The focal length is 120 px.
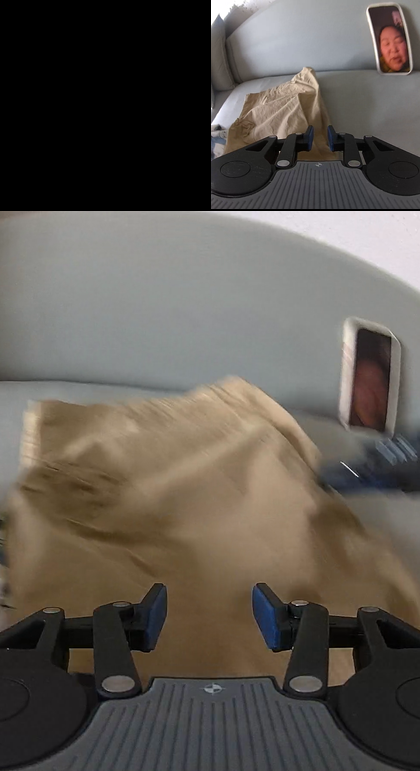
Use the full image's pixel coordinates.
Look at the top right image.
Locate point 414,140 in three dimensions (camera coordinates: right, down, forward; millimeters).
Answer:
(142, 53, 128)

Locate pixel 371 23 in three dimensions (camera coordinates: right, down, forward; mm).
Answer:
(111, -162, 187)

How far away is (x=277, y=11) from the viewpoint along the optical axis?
27.4 cm

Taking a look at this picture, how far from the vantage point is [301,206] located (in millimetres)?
33

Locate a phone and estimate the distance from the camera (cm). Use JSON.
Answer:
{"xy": [390, 40], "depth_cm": 18.2}

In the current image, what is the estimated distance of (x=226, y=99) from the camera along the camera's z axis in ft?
1.71

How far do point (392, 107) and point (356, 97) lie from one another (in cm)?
6.9

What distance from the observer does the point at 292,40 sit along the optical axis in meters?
0.31

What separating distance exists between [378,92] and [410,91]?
0.07m

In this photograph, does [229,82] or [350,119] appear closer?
[350,119]

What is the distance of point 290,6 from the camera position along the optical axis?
0.25 meters

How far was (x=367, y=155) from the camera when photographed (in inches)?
2.89

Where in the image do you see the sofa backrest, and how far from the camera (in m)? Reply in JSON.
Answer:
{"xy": [301, 37], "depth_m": 0.291}

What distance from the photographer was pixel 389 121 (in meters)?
0.16

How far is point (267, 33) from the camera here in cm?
33.1

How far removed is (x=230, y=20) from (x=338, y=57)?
0.67m

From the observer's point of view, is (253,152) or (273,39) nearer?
(253,152)

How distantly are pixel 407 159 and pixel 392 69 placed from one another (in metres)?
0.21

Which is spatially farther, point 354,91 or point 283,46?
point 283,46
